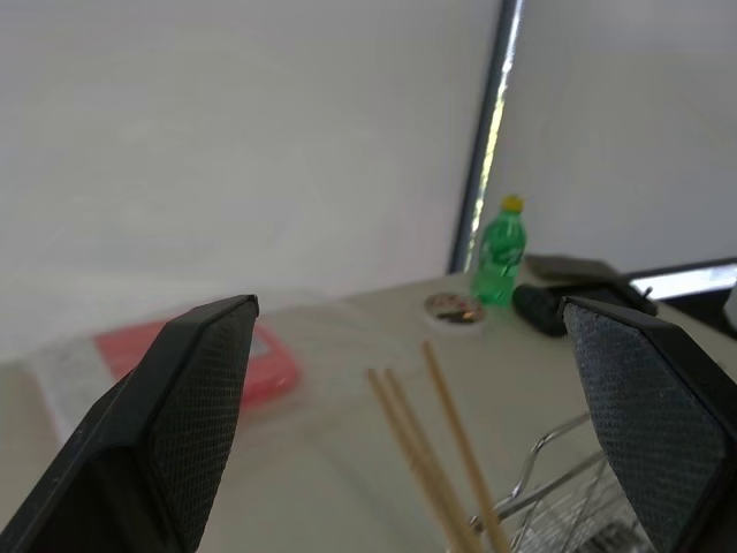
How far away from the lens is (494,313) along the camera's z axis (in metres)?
0.646

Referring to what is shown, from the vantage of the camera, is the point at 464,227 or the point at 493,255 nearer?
the point at 493,255

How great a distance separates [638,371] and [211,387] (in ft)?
0.234

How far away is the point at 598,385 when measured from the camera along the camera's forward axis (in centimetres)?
9.0

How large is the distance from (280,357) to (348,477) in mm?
153

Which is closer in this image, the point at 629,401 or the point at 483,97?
the point at 629,401

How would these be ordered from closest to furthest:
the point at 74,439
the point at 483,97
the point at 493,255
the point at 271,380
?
the point at 74,439
the point at 271,380
the point at 493,255
the point at 483,97

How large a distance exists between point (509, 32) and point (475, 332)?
0.562m

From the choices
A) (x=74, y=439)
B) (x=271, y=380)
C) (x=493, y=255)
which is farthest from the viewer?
(x=493, y=255)

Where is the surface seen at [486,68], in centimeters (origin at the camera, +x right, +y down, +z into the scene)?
(21.8, -38.5, 82.7)

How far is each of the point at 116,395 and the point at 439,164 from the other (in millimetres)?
859

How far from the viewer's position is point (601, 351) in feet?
0.289

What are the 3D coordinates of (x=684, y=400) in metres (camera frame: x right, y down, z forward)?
(0.046, 0.017, 0.065)

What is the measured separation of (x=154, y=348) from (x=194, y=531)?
29mm

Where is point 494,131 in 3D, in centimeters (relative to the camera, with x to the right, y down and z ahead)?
(25.0, -28.9, 89.1)

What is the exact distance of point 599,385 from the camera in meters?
0.090

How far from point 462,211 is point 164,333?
3.063 feet

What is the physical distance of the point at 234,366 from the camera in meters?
0.088

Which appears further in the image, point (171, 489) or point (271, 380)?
point (271, 380)

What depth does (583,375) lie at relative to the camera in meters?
0.098

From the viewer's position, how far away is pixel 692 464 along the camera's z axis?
0.209 ft

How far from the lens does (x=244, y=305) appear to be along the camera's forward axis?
98mm

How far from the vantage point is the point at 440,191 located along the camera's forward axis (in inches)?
35.62
